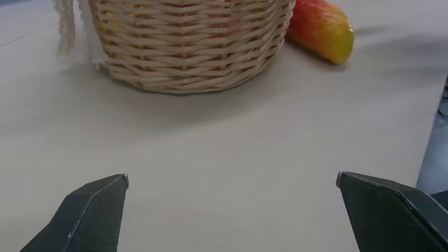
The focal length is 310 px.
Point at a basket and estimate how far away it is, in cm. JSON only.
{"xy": [186, 33], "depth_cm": 22.4}
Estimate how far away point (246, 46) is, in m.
0.244
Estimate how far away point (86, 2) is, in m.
0.235
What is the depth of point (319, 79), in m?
0.291
